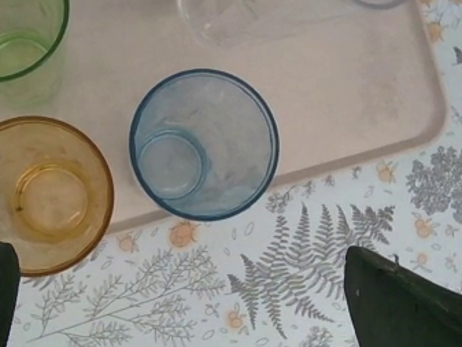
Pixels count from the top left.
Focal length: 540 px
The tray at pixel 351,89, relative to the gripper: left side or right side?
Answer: Right
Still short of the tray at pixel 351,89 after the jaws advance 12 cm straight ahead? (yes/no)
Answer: Yes
